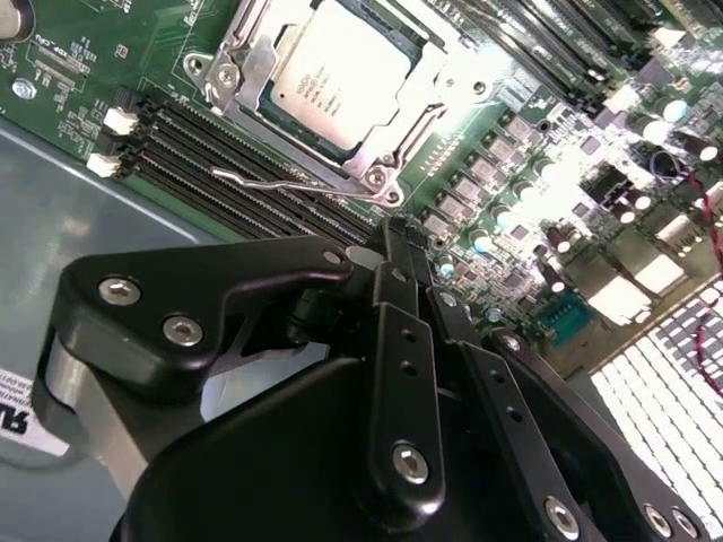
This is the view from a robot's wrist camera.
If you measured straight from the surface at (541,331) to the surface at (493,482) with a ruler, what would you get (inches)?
Looks like 6.9 inches.

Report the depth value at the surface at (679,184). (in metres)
The surface at (679,184) sits about 0.192 metres away.

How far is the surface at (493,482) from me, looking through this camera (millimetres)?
74 millimetres from the camera.

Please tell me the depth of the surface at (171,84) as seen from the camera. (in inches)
It's about 6.8 inches away.

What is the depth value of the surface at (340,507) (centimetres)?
6.2 centimetres.

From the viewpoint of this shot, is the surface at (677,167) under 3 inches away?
No.

